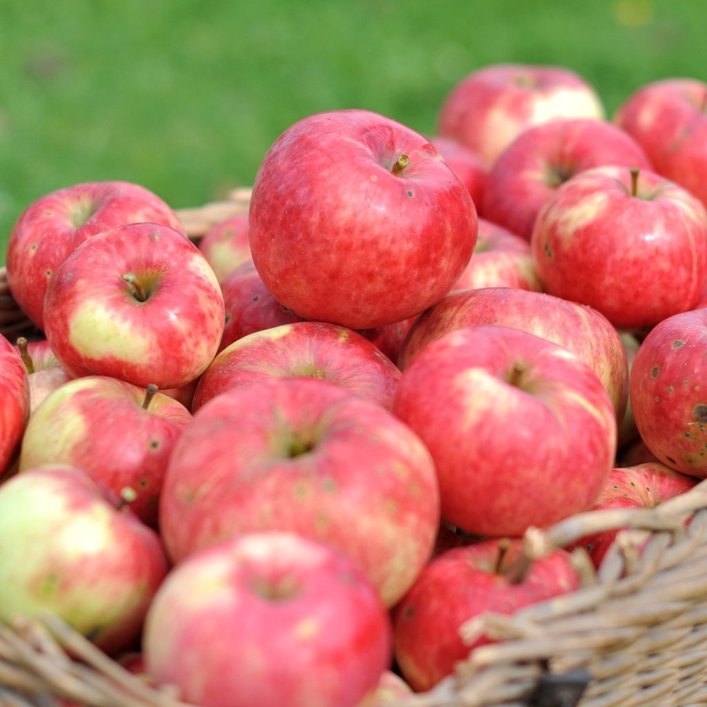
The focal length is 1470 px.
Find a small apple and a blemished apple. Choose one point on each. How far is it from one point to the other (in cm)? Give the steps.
Small apple: at (359, 221), depth: about 46.3 cm
Blemished apple: at (305, 477), depth: about 37.9 cm
Offset in the image plane: about 7.5 cm
Depth offset = 46.3 - 37.9 = 8.4 cm
Total distance = sqrt(offset in the image plane^2 + depth offset^2) = sqrt(7.5^2 + 8.4^2) = 11.3 cm
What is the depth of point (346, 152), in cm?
47.1
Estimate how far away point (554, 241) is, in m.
0.543
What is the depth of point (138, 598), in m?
0.398
